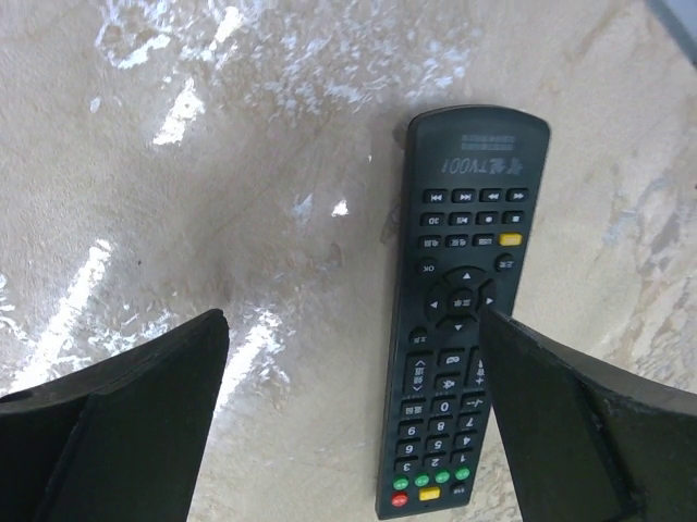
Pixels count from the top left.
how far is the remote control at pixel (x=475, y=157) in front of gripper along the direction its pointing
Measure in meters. 0.032
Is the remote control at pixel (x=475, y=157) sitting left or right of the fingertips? right
